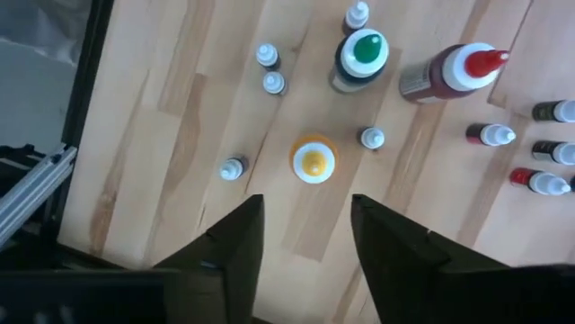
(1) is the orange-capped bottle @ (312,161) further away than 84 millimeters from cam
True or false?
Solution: true
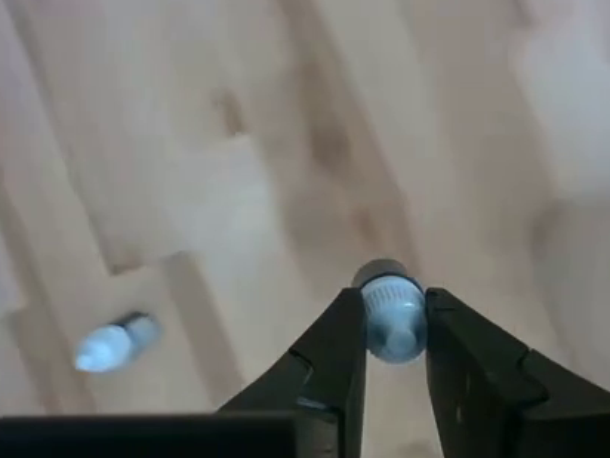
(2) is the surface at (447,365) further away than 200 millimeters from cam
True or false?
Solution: false
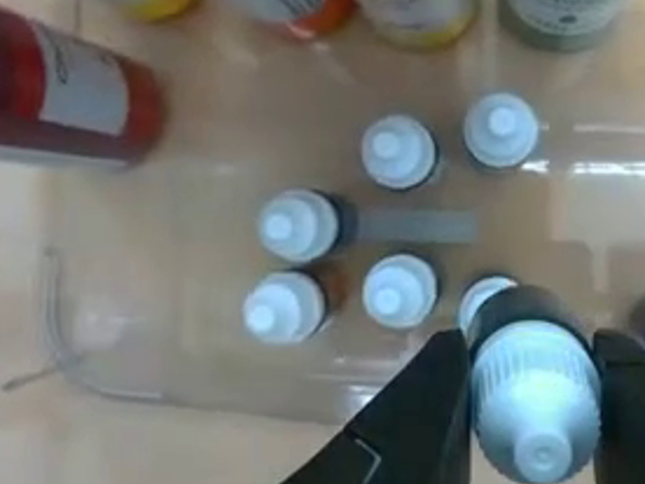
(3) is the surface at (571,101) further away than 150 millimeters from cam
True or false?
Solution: true
